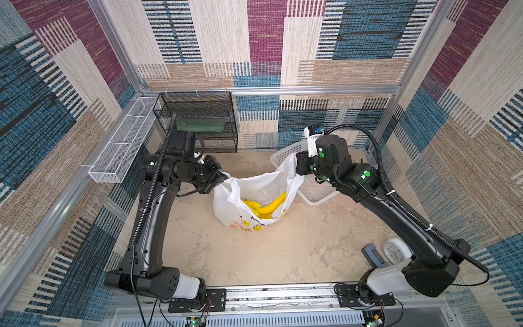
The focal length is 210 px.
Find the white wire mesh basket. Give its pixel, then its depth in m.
(111, 166), 0.713 m
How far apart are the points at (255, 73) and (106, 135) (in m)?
0.634
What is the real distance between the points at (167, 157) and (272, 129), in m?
0.796
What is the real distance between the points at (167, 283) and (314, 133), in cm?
50.4
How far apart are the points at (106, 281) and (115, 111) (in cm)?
67.2
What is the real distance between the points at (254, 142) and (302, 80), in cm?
44.3
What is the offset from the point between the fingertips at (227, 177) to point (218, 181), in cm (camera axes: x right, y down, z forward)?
-1.5, 1.1, -6.2
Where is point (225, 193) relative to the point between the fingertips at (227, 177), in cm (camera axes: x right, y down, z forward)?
-1.6, 5.6, 4.5
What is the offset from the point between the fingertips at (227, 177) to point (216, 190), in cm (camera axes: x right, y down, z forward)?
-4.7, 4.6, 4.8
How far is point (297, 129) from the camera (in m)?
1.177
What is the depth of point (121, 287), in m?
0.381
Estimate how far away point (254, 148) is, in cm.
126.6
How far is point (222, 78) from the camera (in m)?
0.927
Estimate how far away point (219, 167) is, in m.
0.581
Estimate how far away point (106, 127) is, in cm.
75.8
